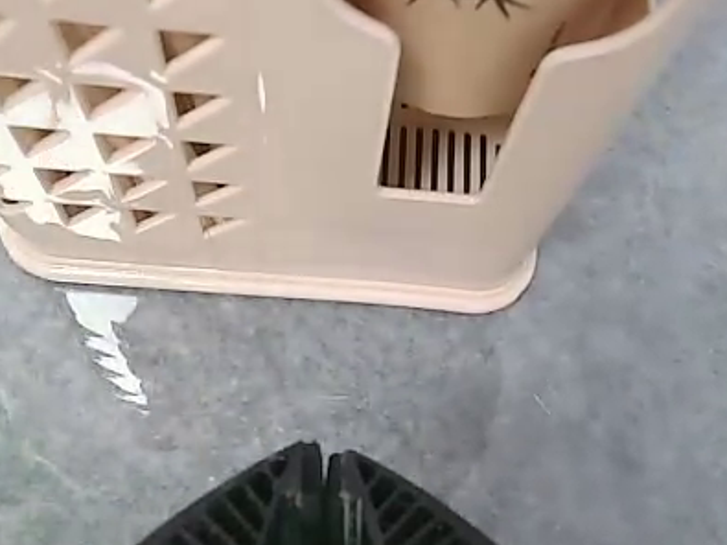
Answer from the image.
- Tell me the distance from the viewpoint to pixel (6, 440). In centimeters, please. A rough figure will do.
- 21cm.
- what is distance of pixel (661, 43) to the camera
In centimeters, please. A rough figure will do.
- 13cm.
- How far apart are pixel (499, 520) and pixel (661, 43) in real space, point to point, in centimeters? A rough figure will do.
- 13cm.
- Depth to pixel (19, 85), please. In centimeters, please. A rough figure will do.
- 15cm.
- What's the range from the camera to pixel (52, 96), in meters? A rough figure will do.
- 0.15m.
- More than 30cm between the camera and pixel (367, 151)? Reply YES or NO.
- NO.
